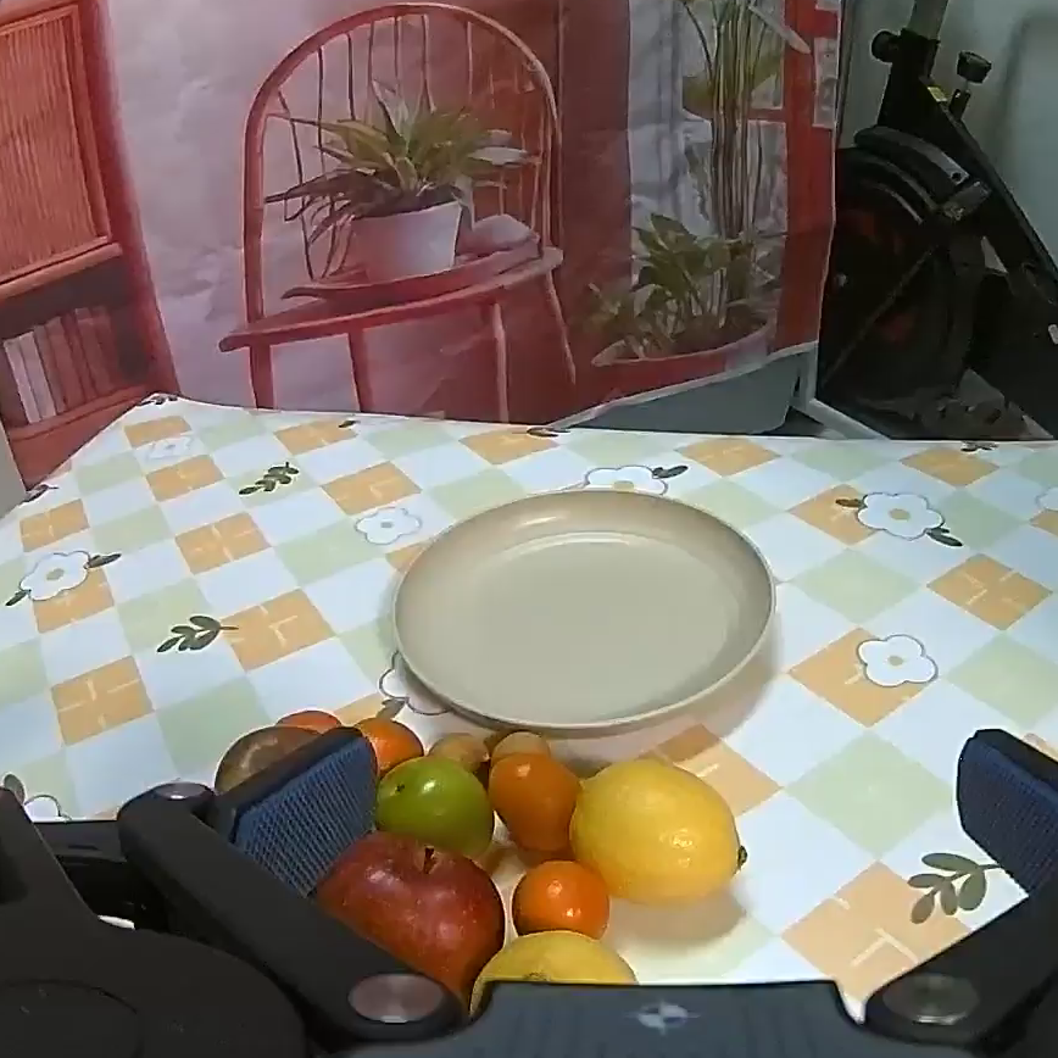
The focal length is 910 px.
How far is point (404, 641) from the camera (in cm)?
43.4
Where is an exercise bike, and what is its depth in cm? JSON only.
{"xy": [1052, 330], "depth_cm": 108.3}
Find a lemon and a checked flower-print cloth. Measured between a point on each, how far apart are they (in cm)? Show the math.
Lemon: at (657, 831), depth ≈ 31.4 cm
Checked flower-print cloth: at (974, 588), depth ≈ 50.0 cm
Difference in the image plane ≈ 19.4 cm
Depth difference = 50.0 − 31.4 = 18.6 cm
Total distance = √(difference in the image plane² + depth difference²) = √(19.4² + 18.6²) = 26.9 cm
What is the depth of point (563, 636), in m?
0.465
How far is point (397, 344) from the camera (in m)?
1.082
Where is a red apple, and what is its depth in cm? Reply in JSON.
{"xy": [416, 905], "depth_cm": 27.3}
